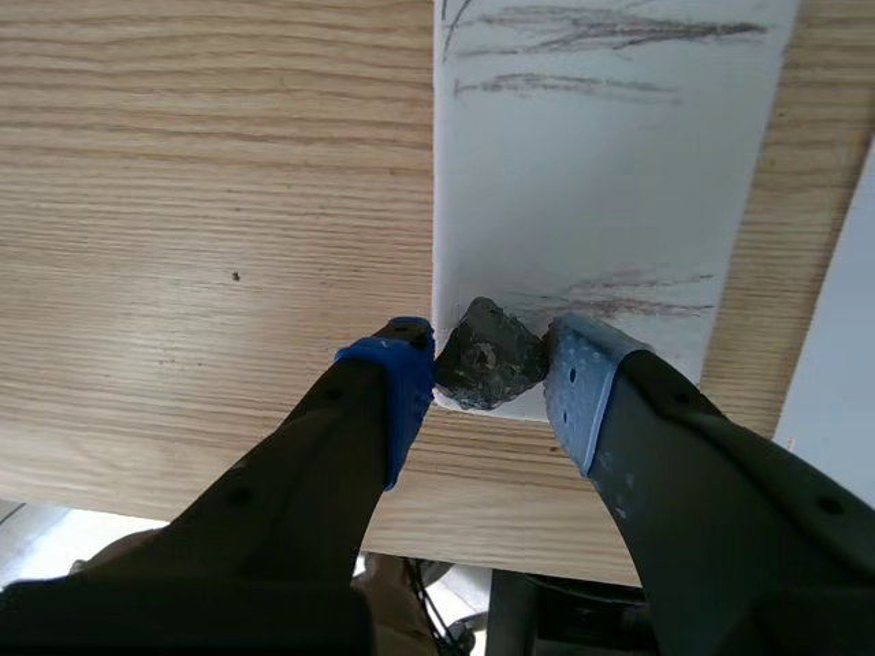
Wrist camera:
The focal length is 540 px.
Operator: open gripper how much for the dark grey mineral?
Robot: 2.3 cm.
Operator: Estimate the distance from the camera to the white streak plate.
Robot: 10.3 cm.
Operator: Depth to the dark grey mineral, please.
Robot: 12.6 cm.
